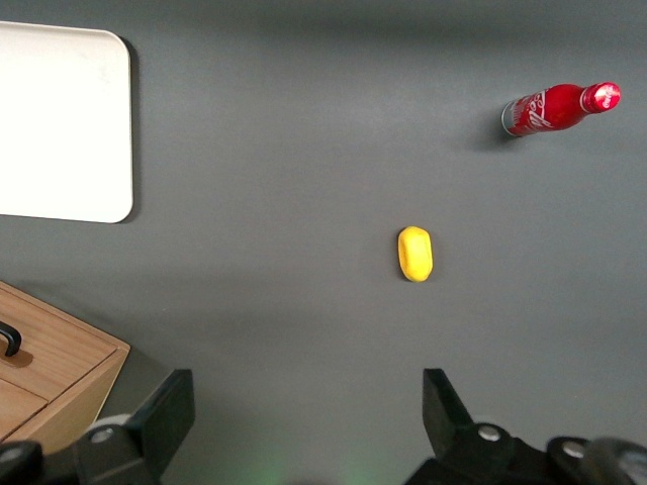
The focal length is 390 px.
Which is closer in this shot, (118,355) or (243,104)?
(243,104)

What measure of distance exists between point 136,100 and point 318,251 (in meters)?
0.337

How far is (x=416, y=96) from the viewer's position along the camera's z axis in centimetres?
54.7

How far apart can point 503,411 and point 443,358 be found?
147 millimetres

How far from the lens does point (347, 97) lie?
0.547 metres

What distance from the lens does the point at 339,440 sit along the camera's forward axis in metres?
0.657

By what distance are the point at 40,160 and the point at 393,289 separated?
556 mm

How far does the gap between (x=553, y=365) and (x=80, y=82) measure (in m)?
0.837

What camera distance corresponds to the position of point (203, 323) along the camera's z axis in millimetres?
614

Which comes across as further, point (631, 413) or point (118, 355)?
point (631, 413)

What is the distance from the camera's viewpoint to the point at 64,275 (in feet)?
1.961

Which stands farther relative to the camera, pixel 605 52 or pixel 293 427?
pixel 293 427

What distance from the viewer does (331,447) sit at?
2.163 feet

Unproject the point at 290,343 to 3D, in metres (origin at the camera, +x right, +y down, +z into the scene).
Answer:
(-0.060, 0.159, 0.621)

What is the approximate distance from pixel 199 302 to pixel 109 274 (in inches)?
5.68

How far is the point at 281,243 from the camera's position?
588 mm

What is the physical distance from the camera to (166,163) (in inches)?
22.22

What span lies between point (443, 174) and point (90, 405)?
618 mm

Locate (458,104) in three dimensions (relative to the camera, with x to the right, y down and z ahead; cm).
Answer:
(18.5, -19.7, 55.0)

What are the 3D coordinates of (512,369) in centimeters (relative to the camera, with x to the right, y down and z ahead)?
(30.0, 20.6, 63.1)

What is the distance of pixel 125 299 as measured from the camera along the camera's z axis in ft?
1.988
